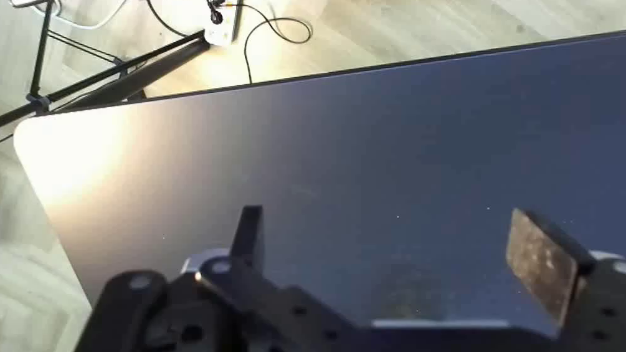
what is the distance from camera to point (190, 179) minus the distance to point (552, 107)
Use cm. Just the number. 12.3
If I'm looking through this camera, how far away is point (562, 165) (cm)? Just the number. 58.7
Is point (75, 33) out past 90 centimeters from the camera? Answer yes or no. yes
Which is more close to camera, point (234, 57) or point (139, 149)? point (139, 149)
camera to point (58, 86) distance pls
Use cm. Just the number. 147.2
